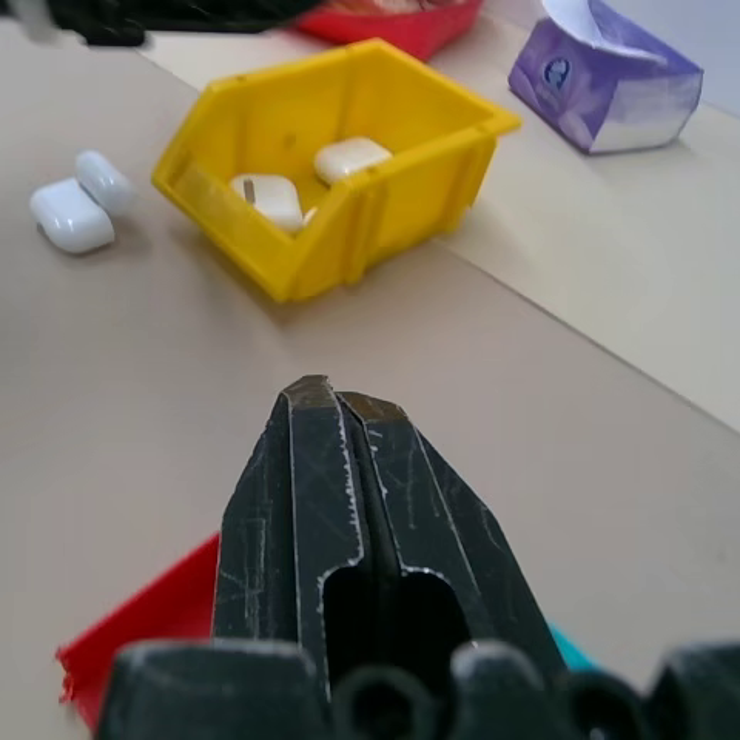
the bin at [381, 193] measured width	0.158 metres
